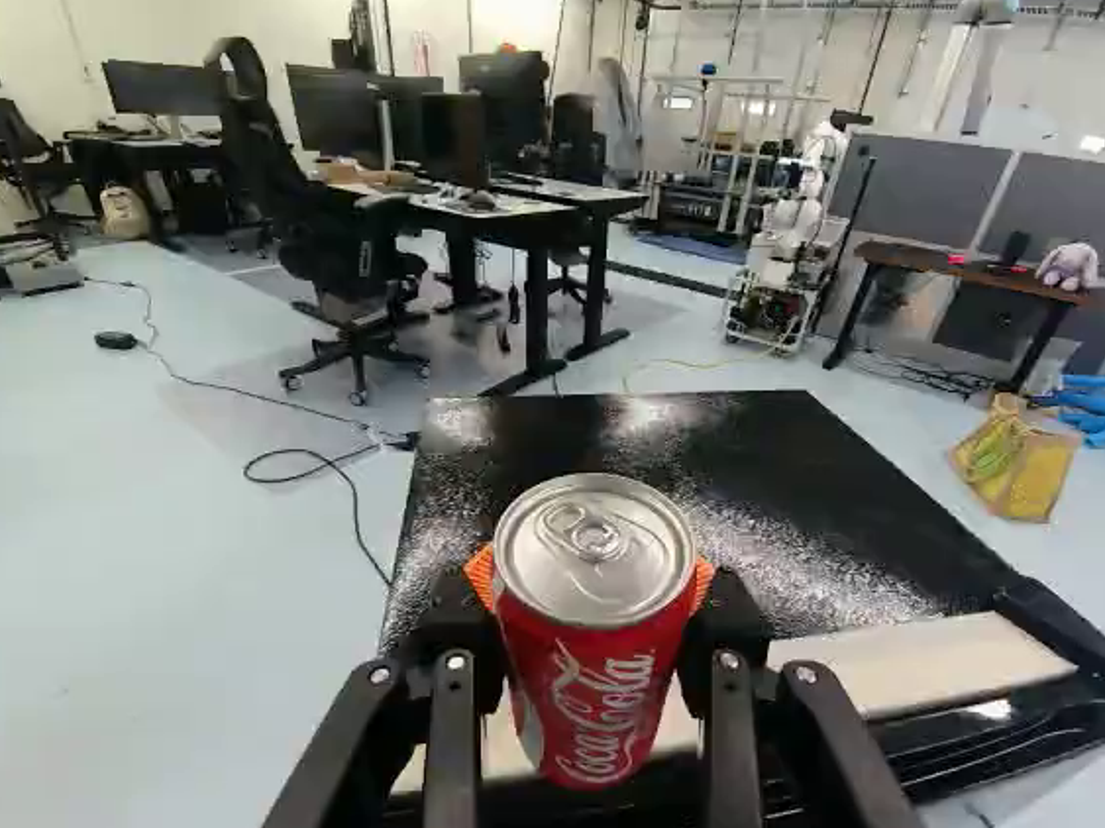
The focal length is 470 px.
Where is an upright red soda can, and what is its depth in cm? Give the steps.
Location: (603, 697)
Opposite edges: (501, 630), (682, 630)
Size in the image = 682 - 501 = 181 px
Actual size ≈ 5.1 cm
Distance from the camera = focal length · actual size / size in the image = 470 · 5.1 / 181 = 13.2 cm
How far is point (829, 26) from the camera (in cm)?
522.3
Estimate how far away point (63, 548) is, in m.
1.263
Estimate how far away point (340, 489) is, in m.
1.559
